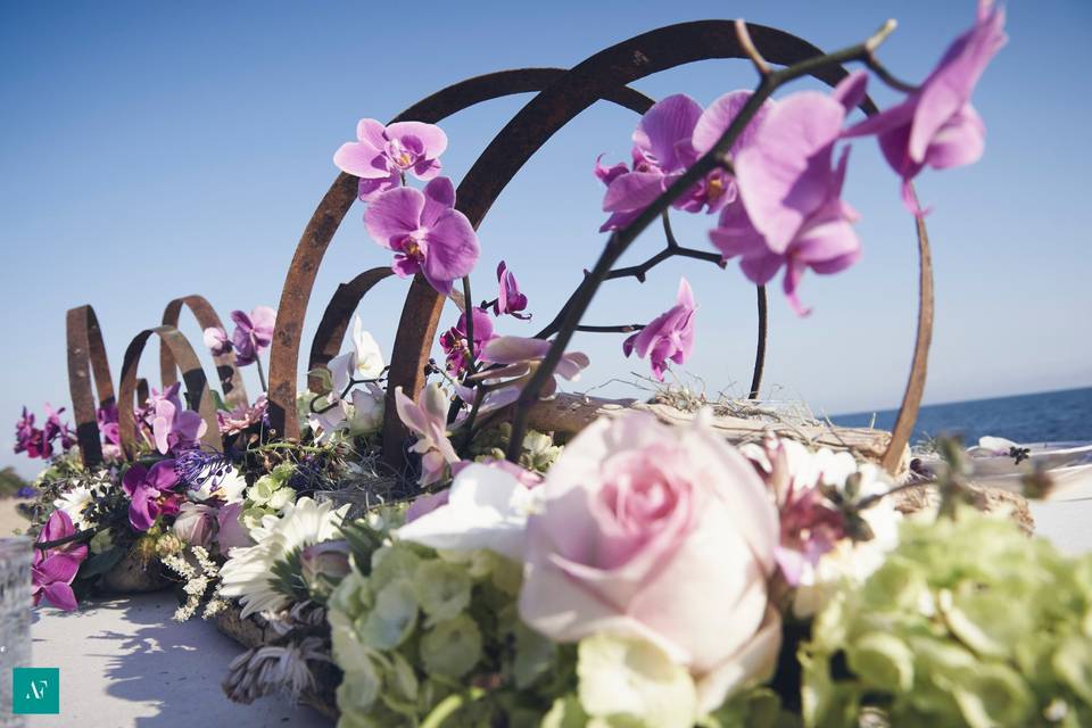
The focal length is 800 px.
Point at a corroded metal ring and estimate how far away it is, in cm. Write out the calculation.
Position in the image: (81, 379)
Opposite edges: (83, 306), (92, 465)
Size in pixels = √((92 − 83)² + (465 − 306)²) = 159 px
Actual size ≈ 18.5 cm
Distance from the camera = focal length × actual size ÷ size in pixels = 800 × 18.5 ÷ 159 = 93.1 cm
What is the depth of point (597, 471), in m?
0.25
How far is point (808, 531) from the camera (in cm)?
27.1
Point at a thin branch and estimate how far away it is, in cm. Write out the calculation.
Position in the image: (660, 208)
Opposite edges: (506, 454), (888, 21)
Size in pixels = √((888 − 506)² + (454 − 21)²) = 577 px
Actual size ≈ 20.6 cm
Distance from the camera = focal length × actual size ÷ size in pixels = 800 × 20.6 ÷ 577 = 28.6 cm
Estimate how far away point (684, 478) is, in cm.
24.3
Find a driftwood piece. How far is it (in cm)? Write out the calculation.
Position in the image: (733, 428)
Opposite edges: (535, 407), (907, 448)
Size in pixels = √((907 − 535)² + (448 − 407)²) = 374 px
Actual size ≈ 23.3 cm
Distance from the camera = focal length × actual size ÷ size in pixels = 800 × 23.3 ÷ 374 = 49.8 cm
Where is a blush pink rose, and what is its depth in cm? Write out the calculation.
Position in the image: (656, 551)
Opposite edges: (563, 455), (772, 664)
Size in pixels = √((772 − 563)² + (664 − 455)²) = 296 px
Actual size ≈ 8.9 cm
Distance from the camera = focal length × actual size ÷ size in pixels = 800 × 8.9 ÷ 296 = 24.1 cm
